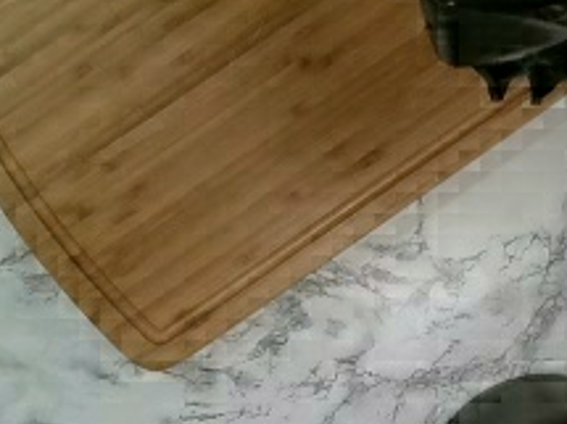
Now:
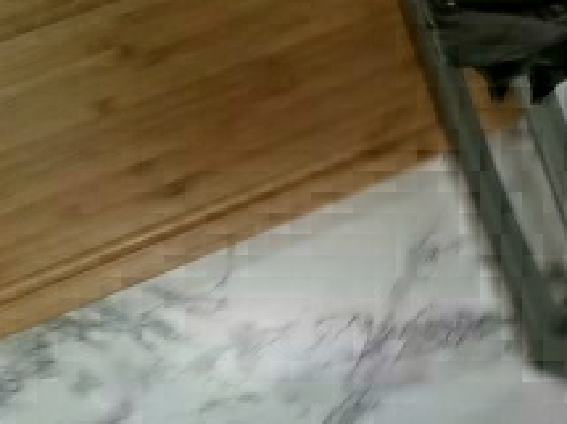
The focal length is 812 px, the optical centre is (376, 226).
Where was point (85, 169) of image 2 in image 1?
[296, 161]
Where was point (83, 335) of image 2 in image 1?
[323, 291]
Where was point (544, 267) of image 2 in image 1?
out of view
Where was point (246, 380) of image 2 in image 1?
[457, 303]
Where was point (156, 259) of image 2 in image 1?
[366, 219]
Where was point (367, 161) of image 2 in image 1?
[518, 100]
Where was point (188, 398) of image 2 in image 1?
[414, 325]
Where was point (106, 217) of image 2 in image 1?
[320, 195]
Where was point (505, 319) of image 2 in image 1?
out of view
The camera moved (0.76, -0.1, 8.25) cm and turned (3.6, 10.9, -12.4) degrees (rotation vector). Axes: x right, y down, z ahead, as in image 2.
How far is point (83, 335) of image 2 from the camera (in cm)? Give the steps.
Same point in image 1: (323, 291)
Lens distortion: small
Without the rotation = (323, 291) rotated by (-3.6, -10.9, 12.4) degrees = (145, 315)
Disparity in x = 145 - 83 = 62 px
Pixels from centre = 145 - 376 = -231 px
Depth = (focal length · move right - pixels from centre · move ahead) / disparity = (812 · 0.76 - (-231) · 8.25) / 62 = (617.12 - (-1905.75)) / 62 = 2522.87 / 62 = 40.7 cm
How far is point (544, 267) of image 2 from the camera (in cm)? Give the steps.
Same point in image 1: out of view, so can't triangulate
Depth ≈ 46.7 cm
